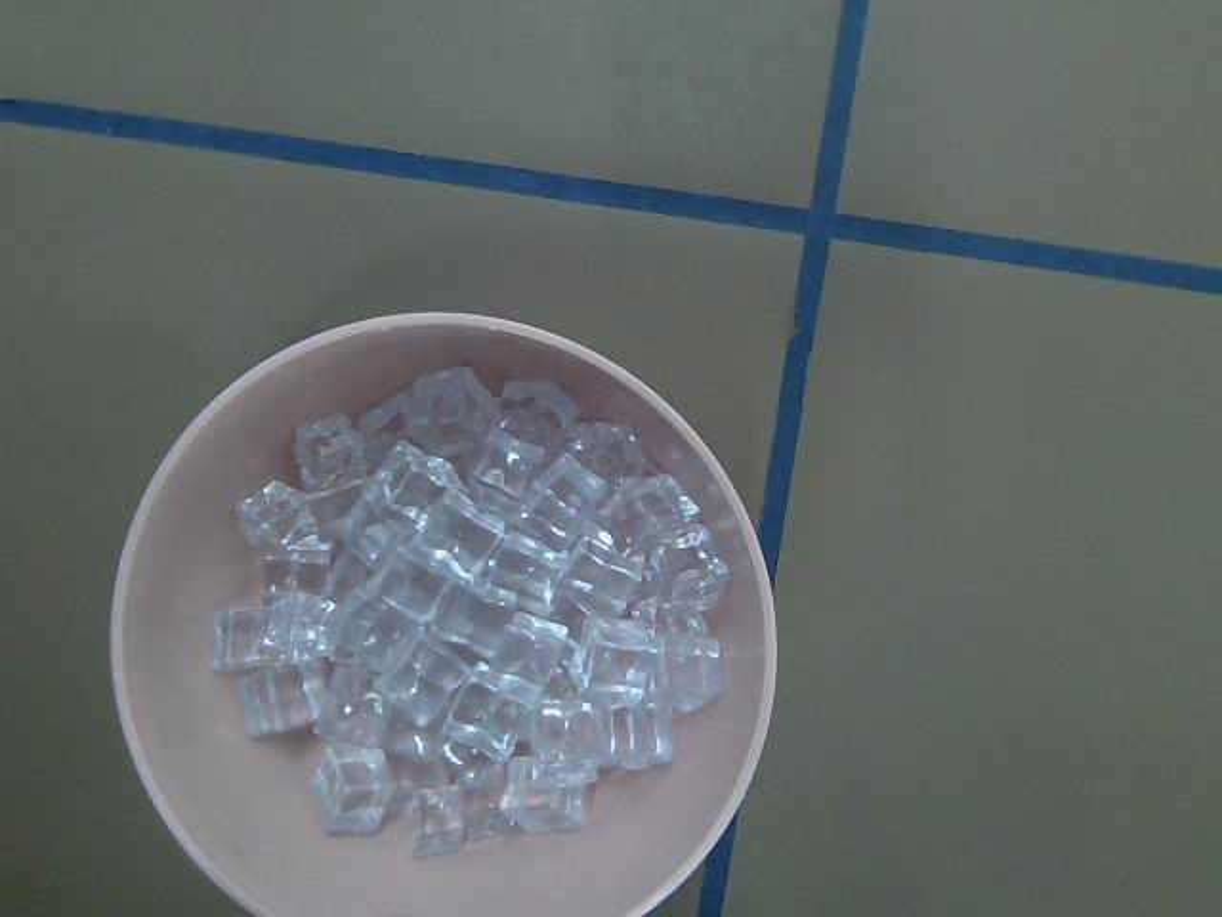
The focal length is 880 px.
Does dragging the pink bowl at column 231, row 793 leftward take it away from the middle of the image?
yes

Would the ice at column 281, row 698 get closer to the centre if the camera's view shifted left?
yes

